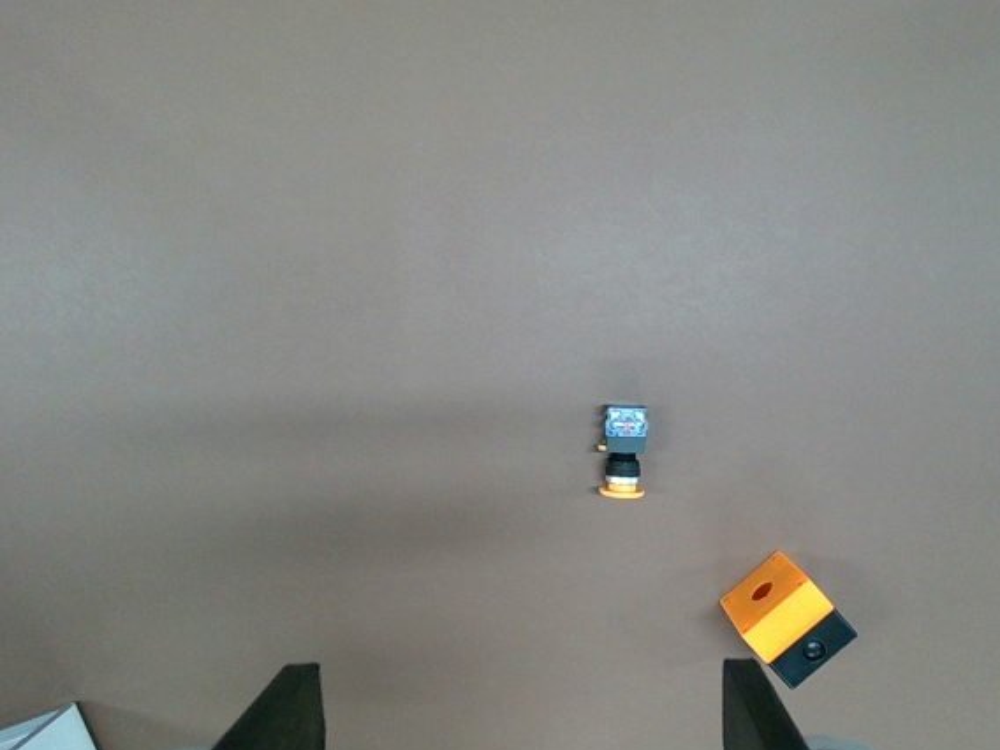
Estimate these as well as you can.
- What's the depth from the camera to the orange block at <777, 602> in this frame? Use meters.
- 0.547 m or so.
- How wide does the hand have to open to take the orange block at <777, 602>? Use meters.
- Around 0.069 m across.
